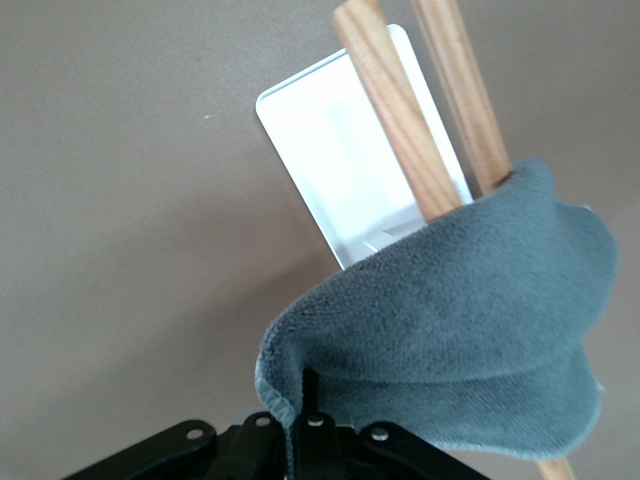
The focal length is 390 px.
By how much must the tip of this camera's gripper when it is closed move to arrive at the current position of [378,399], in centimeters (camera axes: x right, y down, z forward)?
(3.1, -0.6, -2.3)

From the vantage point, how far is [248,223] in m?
0.254

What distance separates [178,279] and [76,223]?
0.069 meters

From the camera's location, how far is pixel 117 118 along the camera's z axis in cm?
22.3

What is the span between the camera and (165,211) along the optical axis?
24.2 centimetres

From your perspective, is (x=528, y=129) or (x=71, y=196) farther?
(x=528, y=129)

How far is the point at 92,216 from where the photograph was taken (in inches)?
9.24

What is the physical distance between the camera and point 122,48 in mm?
214

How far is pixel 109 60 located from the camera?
21.5 centimetres

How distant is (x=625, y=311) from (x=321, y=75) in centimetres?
32.5

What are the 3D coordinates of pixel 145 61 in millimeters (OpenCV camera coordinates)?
(-101, -104, 218)

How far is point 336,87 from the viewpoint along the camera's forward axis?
23.9 centimetres

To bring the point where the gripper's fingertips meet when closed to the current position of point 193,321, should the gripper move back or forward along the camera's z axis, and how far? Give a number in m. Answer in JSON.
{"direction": "forward", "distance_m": 0.101}

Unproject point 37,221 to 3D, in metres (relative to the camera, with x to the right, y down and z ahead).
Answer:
(-0.171, -0.014, 0.230)

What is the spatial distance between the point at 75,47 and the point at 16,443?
26.2 centimetres

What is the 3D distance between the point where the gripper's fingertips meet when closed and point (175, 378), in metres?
0.149

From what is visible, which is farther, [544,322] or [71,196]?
[71,196]

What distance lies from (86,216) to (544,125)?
311 mm

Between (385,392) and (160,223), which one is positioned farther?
(160,223)

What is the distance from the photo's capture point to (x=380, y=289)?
0.436 ft

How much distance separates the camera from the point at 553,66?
0.263 m

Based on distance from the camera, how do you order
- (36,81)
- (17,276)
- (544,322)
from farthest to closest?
(17,276), (36,81), (544,322)

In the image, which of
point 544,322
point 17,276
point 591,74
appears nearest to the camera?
point 544,322

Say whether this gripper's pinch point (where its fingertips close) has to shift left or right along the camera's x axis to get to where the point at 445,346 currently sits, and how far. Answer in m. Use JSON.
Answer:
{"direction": "right", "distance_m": 0.053}

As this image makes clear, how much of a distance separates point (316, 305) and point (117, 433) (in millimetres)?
238

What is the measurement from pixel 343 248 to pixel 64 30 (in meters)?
0.203

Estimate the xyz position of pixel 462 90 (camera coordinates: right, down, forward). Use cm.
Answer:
(7.0, -7.7, 19.2)
